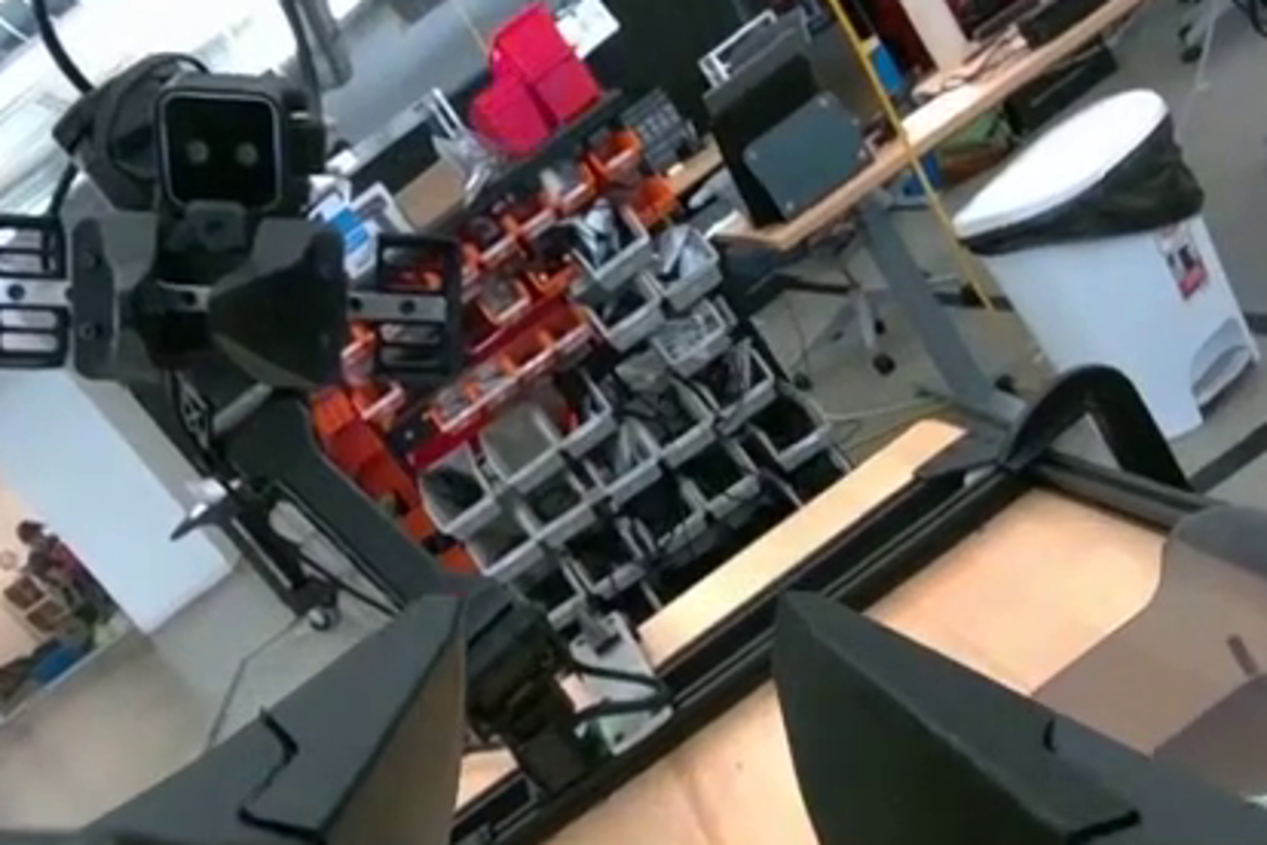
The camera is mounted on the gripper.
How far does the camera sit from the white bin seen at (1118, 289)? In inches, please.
77.0
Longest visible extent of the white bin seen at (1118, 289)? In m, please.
0.655
